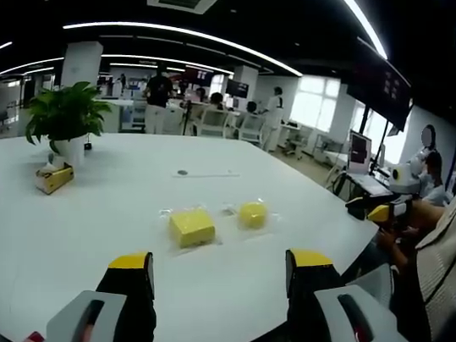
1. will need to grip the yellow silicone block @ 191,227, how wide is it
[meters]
Approximately 0.096m.
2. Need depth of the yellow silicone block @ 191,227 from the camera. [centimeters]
The camera is 37.2cm from the yellow silicone block @ 191,227.
